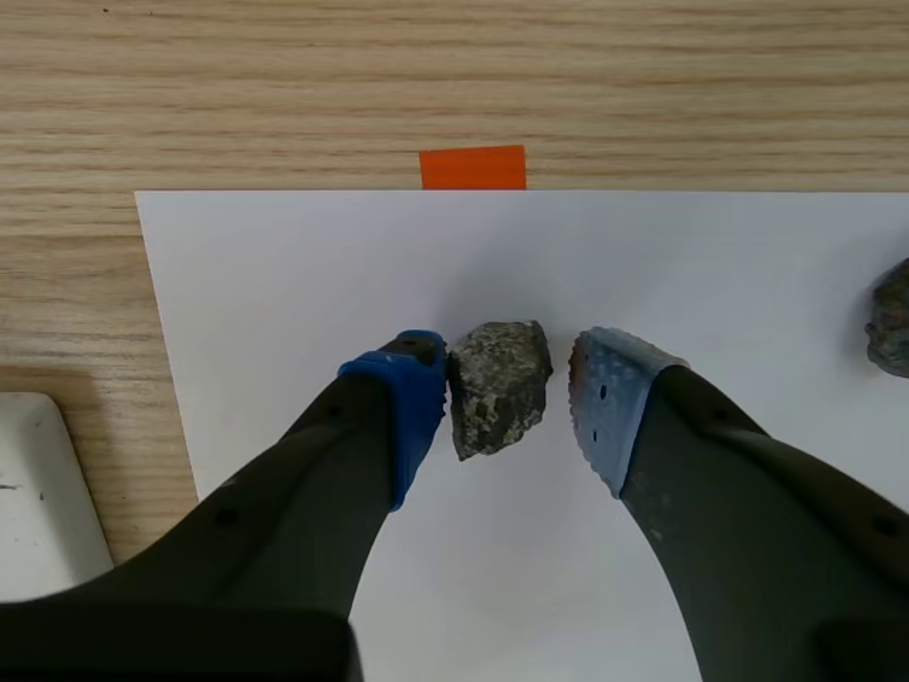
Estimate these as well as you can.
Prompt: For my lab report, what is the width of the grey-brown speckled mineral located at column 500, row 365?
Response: 2.1 centimetres

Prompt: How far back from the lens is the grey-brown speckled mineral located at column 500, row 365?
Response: 12.3 centimetres

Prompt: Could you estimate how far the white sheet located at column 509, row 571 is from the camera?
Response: 14.8 centimetres

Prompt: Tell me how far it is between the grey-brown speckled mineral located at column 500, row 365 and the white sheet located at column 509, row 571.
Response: 6.1 centimetres

